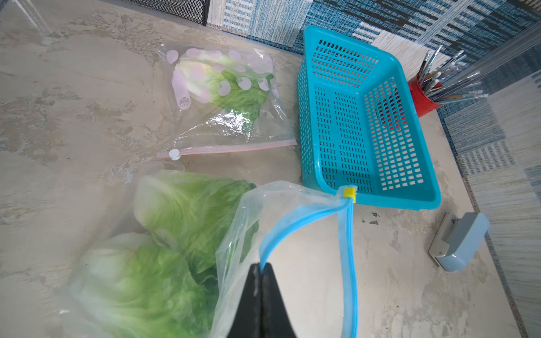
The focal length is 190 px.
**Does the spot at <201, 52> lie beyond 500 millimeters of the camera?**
no

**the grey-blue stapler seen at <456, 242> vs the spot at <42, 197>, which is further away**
the grey-blue stapler seen at <456, 242>

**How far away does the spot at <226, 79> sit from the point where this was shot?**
320 millimeters

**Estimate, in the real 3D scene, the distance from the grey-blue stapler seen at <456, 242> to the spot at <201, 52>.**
626 millimeters

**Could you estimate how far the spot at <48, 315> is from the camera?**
226 millimeters

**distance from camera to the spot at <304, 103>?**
399 millimeters

